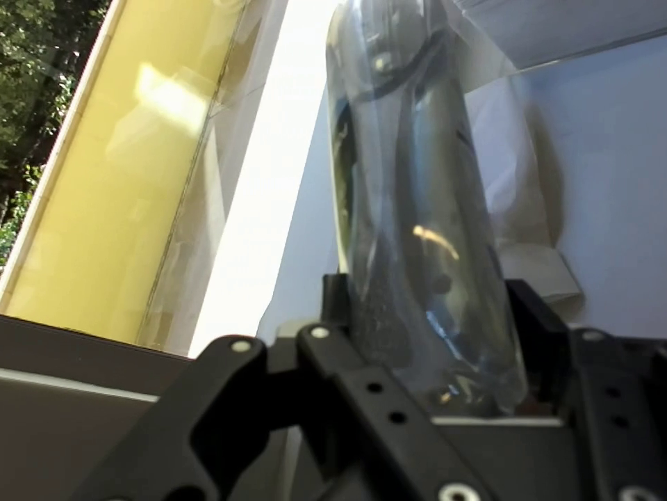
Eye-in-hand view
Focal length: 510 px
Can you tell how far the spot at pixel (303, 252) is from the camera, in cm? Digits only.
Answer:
50.8
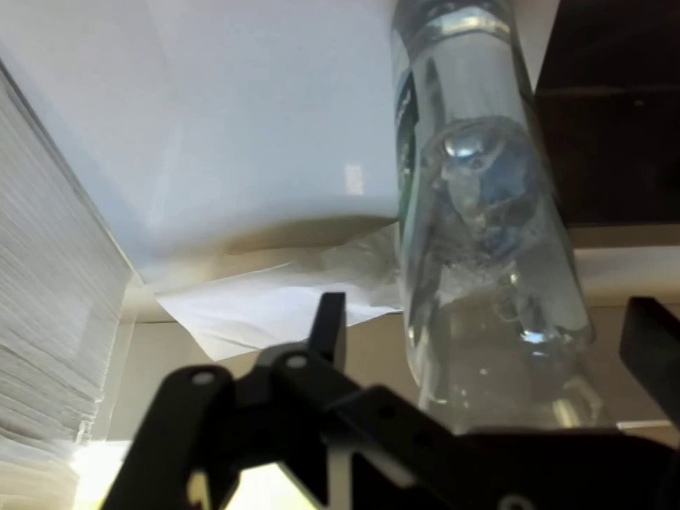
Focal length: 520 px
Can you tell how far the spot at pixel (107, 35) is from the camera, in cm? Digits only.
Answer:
23.2
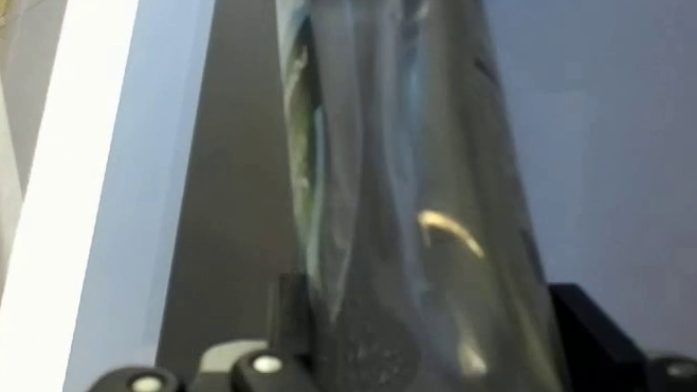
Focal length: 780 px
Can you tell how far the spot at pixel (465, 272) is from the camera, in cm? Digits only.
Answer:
15.3
